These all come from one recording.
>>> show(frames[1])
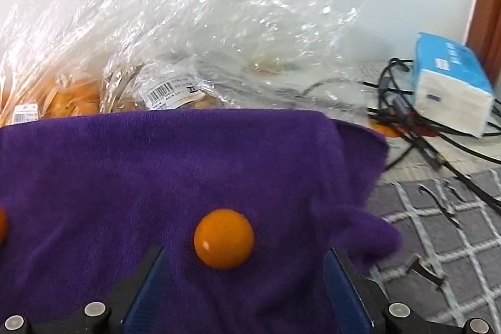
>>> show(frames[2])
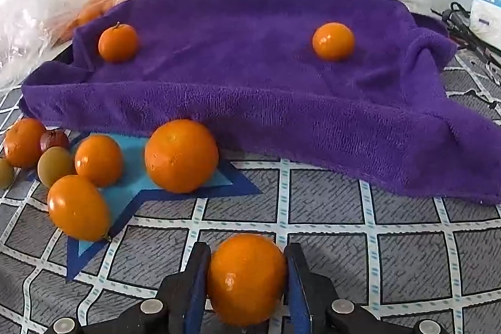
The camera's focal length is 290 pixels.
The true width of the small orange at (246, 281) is 2.8 cm.
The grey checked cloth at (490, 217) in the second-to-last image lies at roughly 18.2 cm from the camera.
